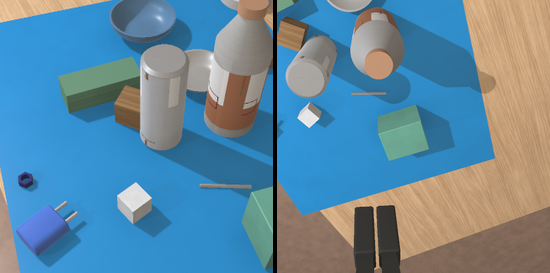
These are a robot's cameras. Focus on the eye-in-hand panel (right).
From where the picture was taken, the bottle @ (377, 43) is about 32.7cm away.
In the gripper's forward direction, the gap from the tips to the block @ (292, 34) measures 38.2cm.
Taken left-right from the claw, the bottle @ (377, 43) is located 1.2cm to the right.
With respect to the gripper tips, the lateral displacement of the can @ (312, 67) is 6.6cm to the left.
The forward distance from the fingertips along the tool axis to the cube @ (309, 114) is 38.3cm.
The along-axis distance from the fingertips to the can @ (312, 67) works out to 28.2cm.
